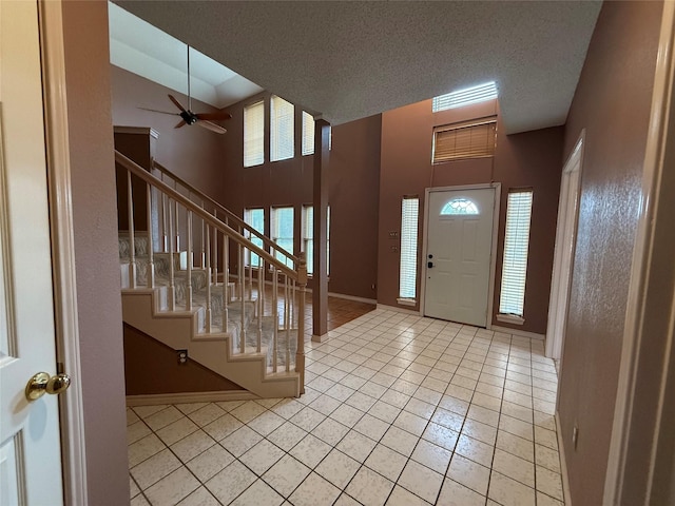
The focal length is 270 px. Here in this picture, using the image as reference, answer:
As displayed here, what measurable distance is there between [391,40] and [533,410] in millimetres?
3056

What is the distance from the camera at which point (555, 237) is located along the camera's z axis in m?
3.35

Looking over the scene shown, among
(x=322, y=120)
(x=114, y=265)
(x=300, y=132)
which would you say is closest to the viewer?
(x=114, y=265)

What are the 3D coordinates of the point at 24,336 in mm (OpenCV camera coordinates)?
(-842, 226, 718)

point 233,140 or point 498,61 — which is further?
point 233,140

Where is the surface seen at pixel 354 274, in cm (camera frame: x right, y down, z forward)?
(37, 46, 571)

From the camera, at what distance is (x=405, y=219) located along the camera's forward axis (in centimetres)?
462

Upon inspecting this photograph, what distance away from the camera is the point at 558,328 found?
3035 millimetres

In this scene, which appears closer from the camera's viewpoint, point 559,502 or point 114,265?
point 114,265

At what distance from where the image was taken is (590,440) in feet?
3.69

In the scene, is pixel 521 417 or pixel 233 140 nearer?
pixel 521 417

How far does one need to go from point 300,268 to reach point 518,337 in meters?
3.28

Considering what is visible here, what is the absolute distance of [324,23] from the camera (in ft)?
5.75

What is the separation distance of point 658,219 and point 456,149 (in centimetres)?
385

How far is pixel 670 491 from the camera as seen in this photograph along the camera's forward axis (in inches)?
25.3

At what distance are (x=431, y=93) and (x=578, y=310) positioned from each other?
2.24 metres

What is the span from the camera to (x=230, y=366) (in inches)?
84.3

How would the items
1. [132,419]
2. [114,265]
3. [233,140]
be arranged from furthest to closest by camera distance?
[233,140]
[132,419]
[114,265]

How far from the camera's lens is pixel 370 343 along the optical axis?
346cm

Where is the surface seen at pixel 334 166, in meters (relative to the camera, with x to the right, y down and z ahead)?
(-0.06, -1.88, 5.77)

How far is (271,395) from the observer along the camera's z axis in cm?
225

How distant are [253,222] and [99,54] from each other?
658cm

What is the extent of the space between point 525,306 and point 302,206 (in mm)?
4678
